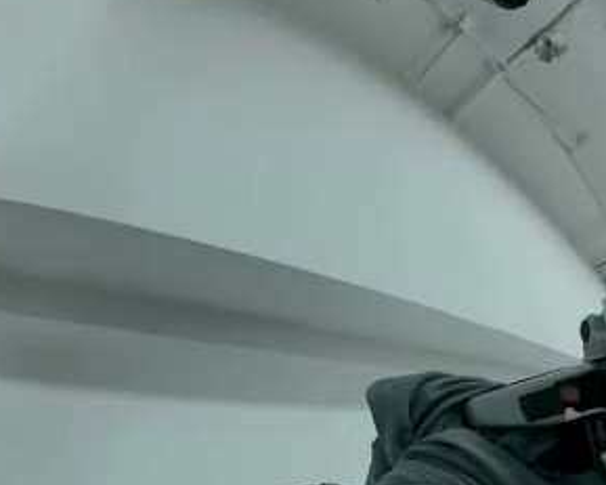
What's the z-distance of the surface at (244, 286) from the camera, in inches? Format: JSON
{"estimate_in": 17.5}
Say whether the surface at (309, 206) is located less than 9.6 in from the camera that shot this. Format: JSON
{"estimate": false}
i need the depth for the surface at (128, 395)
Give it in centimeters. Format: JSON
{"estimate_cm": 34.9}
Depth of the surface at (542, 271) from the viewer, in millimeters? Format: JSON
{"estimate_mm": 1146}
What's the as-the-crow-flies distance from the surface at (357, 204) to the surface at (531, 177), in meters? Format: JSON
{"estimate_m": 2.384}
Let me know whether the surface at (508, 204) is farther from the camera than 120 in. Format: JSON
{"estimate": false}
